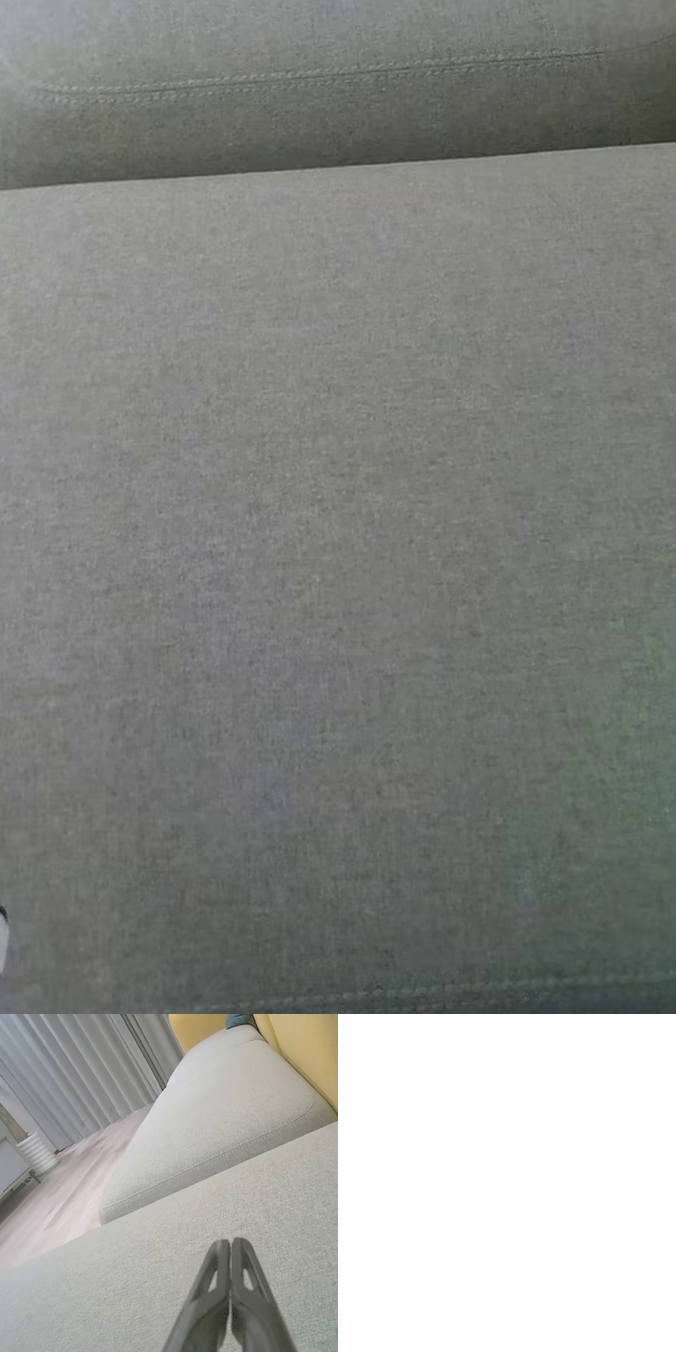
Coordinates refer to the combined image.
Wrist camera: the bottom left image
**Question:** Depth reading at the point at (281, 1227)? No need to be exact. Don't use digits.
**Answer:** twenty-eight centimetres

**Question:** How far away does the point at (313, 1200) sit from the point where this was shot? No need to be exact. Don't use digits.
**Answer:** twenty-eight centimetres

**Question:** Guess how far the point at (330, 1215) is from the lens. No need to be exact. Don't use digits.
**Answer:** twenty-six centimetres

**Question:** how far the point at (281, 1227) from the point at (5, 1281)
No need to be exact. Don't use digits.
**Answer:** fifty centimetres

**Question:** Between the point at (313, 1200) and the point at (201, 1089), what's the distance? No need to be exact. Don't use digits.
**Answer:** eighty-three centimetres

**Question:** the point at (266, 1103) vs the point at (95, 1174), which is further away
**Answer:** the point at (95, 1174)

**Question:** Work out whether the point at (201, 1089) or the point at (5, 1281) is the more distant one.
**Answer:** the point at (201, 1089)

